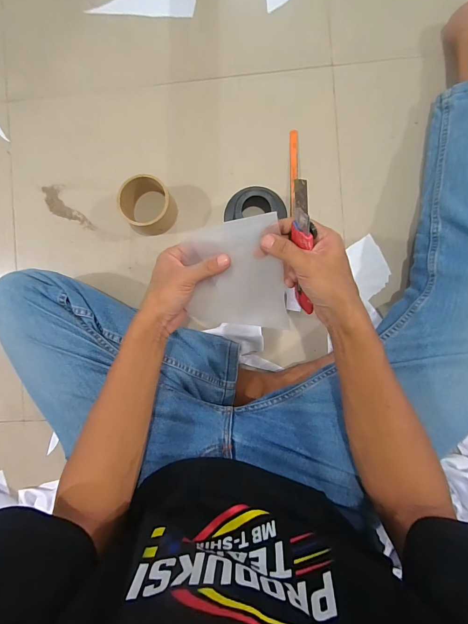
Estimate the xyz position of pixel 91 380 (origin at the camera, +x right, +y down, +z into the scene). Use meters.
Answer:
(-0.198, 0.093, 0.429)

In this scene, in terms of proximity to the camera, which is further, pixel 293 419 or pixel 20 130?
pixel 20 130

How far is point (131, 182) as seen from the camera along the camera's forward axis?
49.2 cm

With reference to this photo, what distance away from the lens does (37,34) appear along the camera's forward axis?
54.3 centimetres

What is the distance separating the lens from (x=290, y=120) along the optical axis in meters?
0.529

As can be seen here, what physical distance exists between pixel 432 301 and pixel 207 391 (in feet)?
1.162

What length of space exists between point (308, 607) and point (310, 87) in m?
0.696

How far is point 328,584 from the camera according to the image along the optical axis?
29.1 cm

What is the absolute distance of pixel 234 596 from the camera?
0.247 metres

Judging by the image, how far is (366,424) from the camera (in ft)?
1.167

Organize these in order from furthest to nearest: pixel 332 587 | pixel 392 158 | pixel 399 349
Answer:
pixel 392 158
pixel 399 349
pixel 332 587

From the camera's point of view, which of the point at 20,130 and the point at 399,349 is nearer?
the point at 399,349

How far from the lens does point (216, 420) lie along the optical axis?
0.431m

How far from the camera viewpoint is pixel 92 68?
0.545m

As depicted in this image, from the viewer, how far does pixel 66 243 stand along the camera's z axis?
55.7cm

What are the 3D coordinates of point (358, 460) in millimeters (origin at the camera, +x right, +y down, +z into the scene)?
(149, 178, 386)

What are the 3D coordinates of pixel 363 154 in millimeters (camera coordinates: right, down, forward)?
(224, -276, 525)

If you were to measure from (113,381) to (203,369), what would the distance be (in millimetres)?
164

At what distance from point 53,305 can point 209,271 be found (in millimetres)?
245

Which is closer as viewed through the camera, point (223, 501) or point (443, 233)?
point (223, 501)

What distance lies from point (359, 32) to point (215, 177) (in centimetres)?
35.8

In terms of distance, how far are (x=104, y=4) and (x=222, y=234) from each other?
55.3 cm

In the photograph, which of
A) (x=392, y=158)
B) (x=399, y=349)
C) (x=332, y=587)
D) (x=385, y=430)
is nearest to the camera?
(x=332, y=587)
